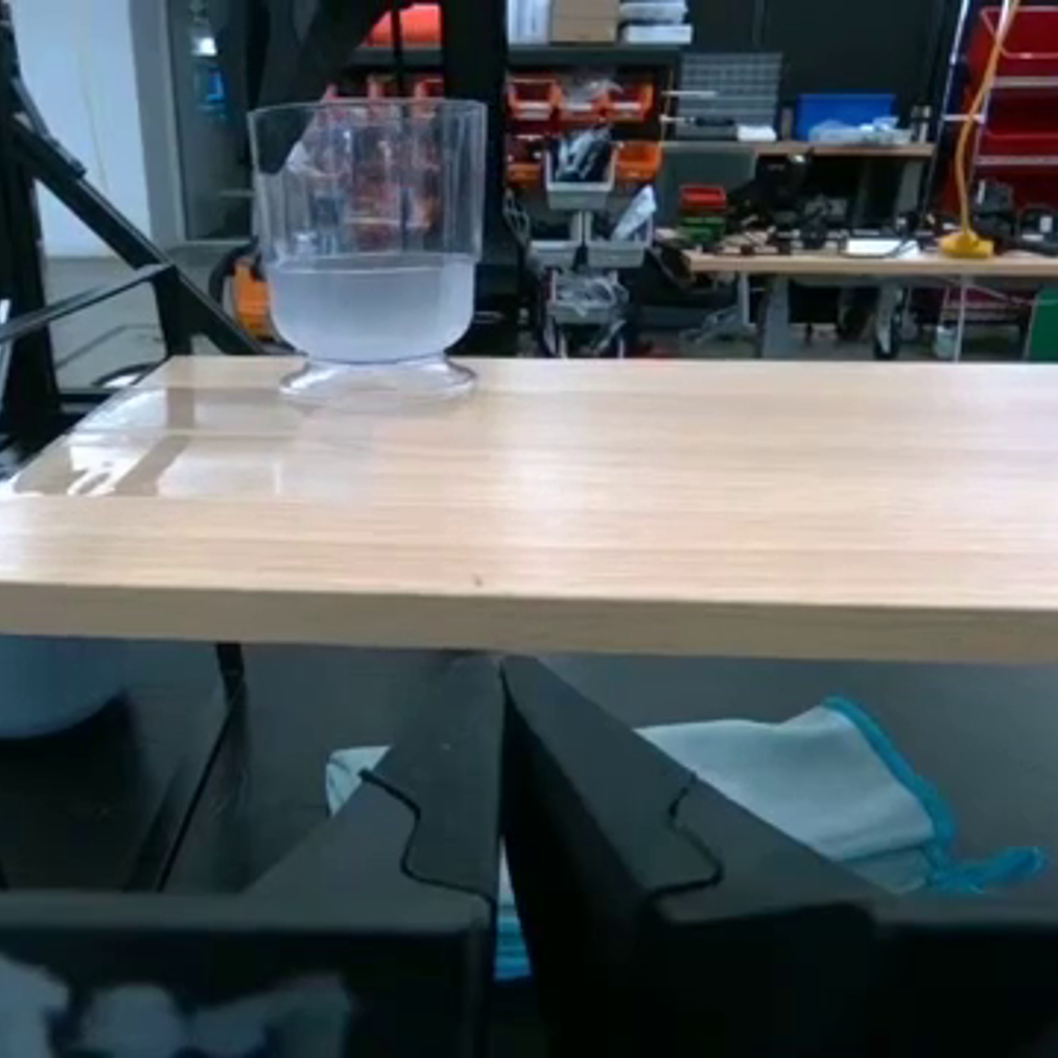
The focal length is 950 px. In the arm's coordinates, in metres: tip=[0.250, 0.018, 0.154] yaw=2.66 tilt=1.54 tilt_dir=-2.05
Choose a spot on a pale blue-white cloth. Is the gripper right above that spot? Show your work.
Pale blue-white cloth: at (794, 794)
Going straight down, the gripper lands at: (484, 868)
Error right in the picture ≈ 0.126 m
Error up in the picture ≈ 0.181 m
Picture right, in the arm's axes = (cos(yaw), sin(yaw)) = (cos(2.66), sin(2.66)) = (-0.886, 0.463)
Picture up, in the arm's axes = (-sin(yaw), cos(yaw)) = (-0.463, -0.886)
Move = error right · picture right + error up · picture up = 0.126 · (-0.886, 0.463) + 0.181 · (-0.463, -0.886) = (-0.195, -0.102) m
New position = tip + move = (0.250, 0.018) + (-0.195, -0.102) = (0.055, -0.084) m
Distance to move = √((-0.195)² + (-0.102)²) = 0.220 m
Lined up (within 0.02 m)? 0.220 ≥ 0.02, so no
